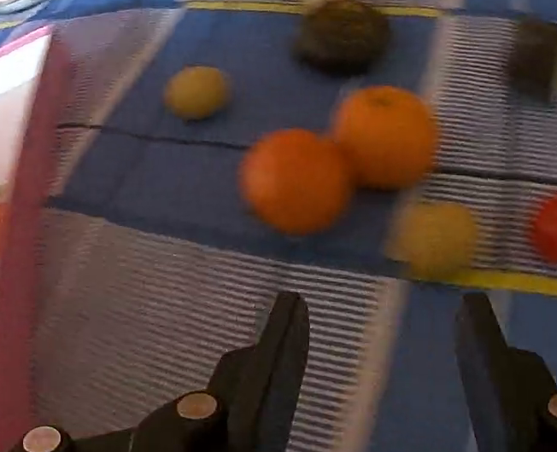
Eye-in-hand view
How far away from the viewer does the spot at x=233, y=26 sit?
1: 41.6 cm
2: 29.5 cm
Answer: 2
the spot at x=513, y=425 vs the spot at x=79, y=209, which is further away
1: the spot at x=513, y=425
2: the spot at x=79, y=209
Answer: 2
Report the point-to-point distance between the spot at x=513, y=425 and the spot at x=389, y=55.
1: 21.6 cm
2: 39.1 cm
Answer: 1
